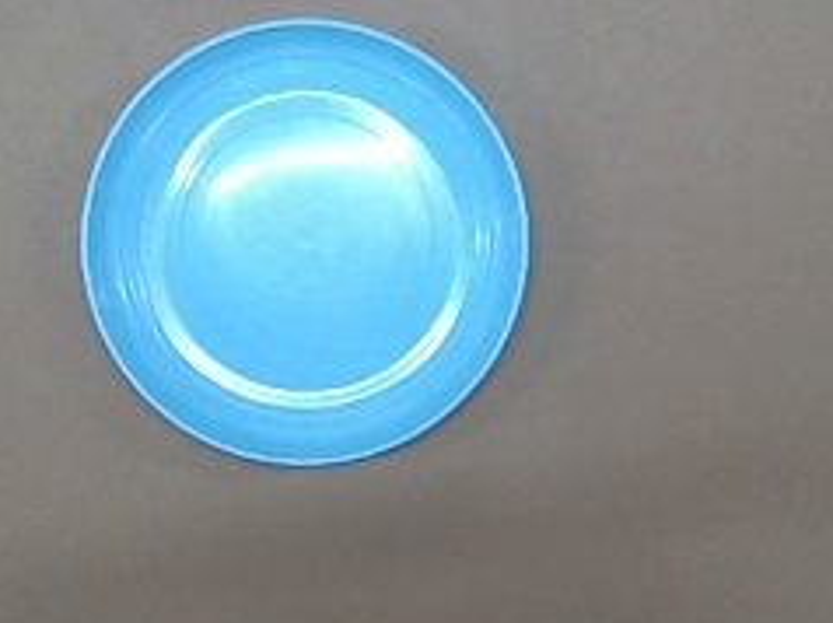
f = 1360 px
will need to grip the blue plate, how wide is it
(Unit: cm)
19.6 centimeters.
